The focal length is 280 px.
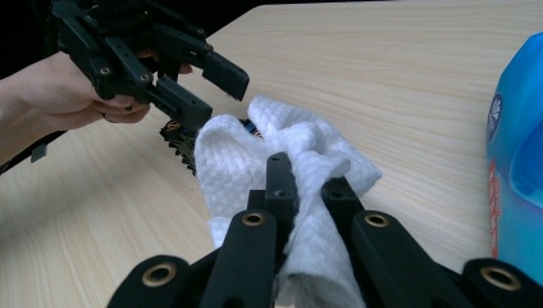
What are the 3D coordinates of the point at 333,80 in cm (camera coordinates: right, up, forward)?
(7.1, 8.3, 31.6)

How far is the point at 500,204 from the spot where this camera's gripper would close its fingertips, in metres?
0.106

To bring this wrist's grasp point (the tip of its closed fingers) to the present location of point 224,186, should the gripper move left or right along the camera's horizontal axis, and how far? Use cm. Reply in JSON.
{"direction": "left", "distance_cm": 3.0}

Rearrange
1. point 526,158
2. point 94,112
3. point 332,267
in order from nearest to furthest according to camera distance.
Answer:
point 332,267, point 526,158, point 94,112

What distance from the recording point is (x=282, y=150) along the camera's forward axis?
0.118m

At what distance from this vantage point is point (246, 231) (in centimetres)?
6.4

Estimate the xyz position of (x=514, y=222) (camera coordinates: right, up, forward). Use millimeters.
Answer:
(101, -29, 115)

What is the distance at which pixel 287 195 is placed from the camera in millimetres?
78

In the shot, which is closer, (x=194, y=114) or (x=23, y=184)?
(x=194, y=114)

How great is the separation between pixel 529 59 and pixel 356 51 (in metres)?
0.206

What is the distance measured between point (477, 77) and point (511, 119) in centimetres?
12.9

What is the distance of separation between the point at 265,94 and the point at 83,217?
24.0cm

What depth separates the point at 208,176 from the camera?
4.98 inches

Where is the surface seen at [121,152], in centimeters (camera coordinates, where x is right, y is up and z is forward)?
(-19.4, 0.2, 35.8)

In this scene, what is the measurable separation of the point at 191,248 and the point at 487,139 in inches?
8.75

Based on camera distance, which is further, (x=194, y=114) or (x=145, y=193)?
(x=145, y=193)

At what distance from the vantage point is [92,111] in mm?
241

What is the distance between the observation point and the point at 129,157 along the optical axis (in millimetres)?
343

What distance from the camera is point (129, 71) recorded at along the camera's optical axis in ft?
0.598

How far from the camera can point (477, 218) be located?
164 mm

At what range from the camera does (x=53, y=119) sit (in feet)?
0.792

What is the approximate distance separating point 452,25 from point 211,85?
0.315 meters

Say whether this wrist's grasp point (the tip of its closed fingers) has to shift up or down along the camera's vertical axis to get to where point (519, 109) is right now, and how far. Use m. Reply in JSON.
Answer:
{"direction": "up", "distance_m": 0.029}

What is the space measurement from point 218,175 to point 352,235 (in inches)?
2.82

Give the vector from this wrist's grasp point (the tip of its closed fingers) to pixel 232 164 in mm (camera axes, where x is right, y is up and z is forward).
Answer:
(-26, 2, 12)

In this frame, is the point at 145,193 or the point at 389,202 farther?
the point at 145,193

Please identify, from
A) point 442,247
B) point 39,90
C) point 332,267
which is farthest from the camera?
point 39,90
